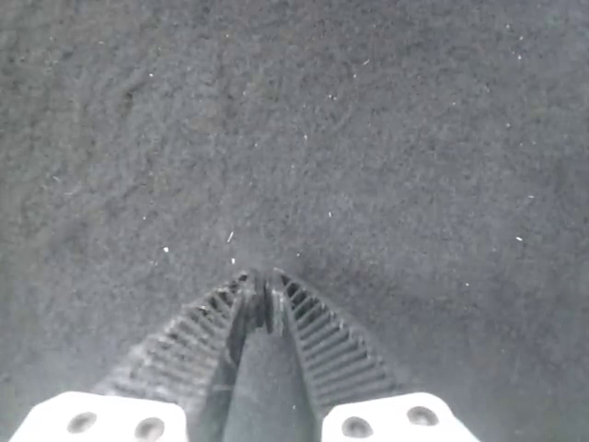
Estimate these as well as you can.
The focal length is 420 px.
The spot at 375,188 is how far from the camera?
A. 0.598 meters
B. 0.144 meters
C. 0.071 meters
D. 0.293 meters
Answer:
B
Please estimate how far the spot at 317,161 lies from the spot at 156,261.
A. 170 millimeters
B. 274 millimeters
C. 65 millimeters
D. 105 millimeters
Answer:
C
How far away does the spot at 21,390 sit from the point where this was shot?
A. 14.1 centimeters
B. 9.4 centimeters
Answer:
A
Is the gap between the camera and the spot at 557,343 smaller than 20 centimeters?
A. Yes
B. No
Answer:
A
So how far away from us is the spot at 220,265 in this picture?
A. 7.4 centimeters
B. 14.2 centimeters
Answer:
B
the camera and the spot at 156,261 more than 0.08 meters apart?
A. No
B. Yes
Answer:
B
